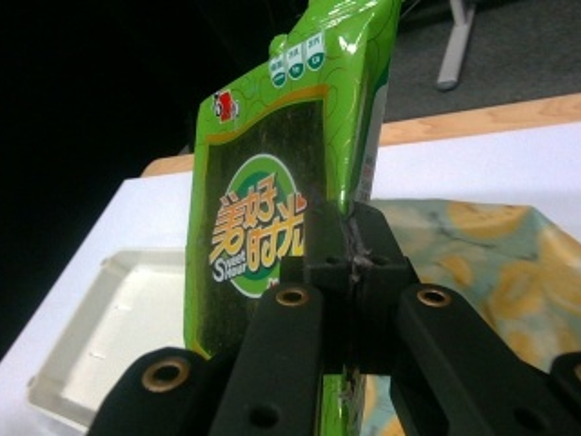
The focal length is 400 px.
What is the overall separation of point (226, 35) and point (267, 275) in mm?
1537

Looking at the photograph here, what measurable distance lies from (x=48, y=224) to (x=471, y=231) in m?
1.188

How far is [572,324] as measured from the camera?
0.670 ft

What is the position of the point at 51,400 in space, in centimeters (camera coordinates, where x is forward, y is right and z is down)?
(46.8, -28.0, 21.5)

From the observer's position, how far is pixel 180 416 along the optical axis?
5.0cm

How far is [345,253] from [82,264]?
2.200ft

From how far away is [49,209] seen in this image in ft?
3.731

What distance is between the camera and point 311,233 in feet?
0.295

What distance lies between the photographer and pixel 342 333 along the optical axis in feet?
0.265

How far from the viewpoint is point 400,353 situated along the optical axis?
0.252ft

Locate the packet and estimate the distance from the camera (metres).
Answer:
(287, 173), 0.129 metres

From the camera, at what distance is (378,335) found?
0.080 metres

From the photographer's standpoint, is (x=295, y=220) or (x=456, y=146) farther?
(x=456, y=146)

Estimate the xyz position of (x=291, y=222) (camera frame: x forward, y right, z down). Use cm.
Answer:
(12.3, 0.0, 0.1)

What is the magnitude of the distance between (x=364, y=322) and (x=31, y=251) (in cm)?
122.6

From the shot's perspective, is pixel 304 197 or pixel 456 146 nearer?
pixel 304 197

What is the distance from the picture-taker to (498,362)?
55 mm

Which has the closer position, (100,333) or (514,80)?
(100,333)
